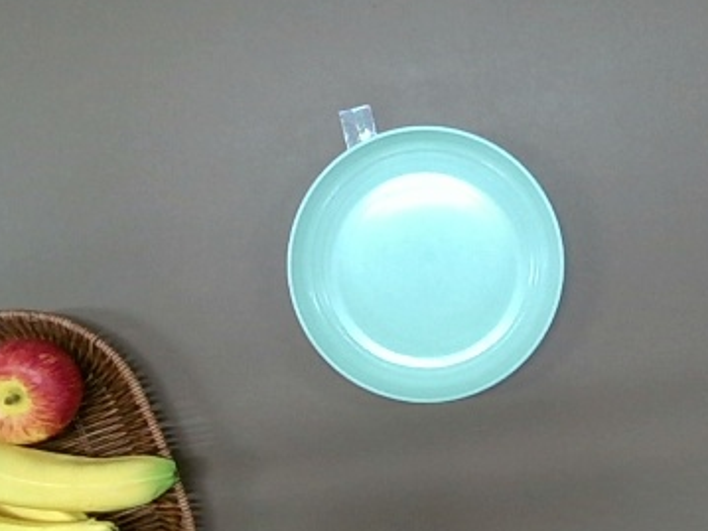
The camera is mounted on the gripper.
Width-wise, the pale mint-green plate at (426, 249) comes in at 0.197 m.
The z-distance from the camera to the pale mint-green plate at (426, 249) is 0.564 m.
